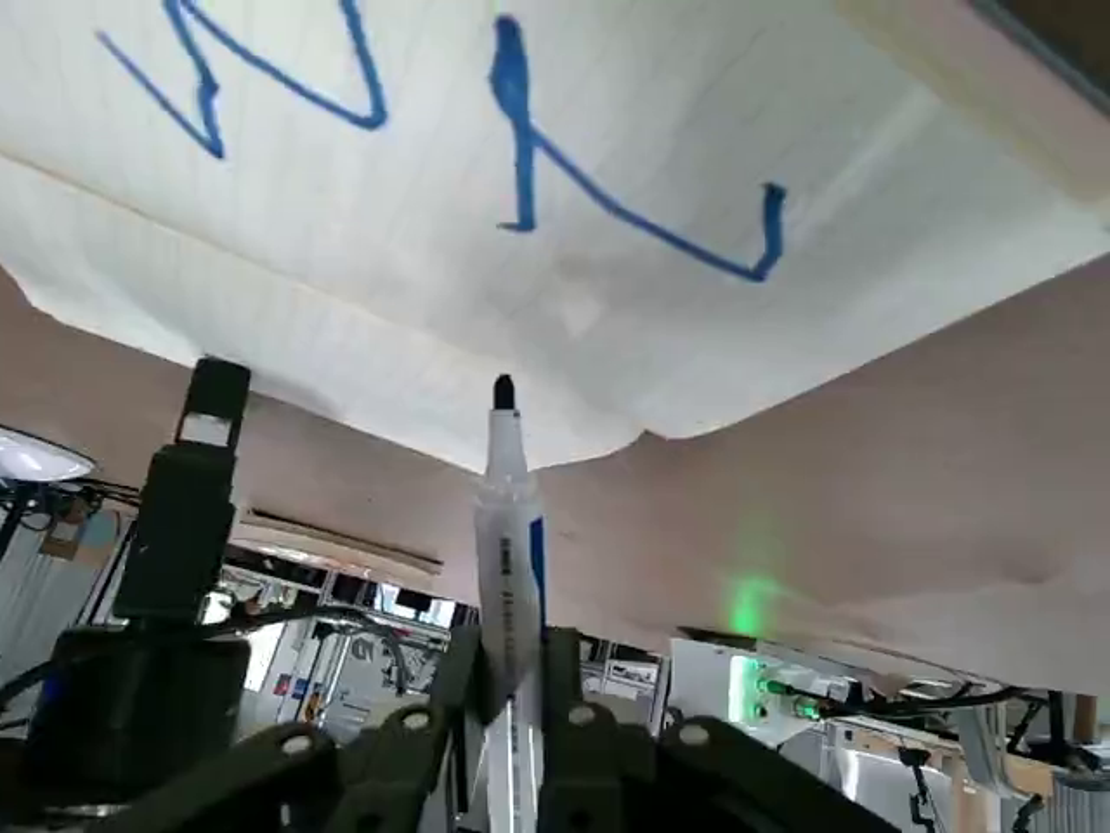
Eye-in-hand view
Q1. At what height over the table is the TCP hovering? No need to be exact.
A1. 87 mm

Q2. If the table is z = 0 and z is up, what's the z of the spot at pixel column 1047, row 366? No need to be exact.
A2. 0 mm

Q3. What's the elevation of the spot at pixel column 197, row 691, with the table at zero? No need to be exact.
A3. 130 mm

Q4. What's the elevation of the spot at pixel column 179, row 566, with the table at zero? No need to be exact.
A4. 86 mm

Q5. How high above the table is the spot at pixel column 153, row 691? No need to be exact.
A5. 132 mm

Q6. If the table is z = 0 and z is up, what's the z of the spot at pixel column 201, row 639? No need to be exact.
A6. 110 mm

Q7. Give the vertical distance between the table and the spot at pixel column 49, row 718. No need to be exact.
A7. 150 mm

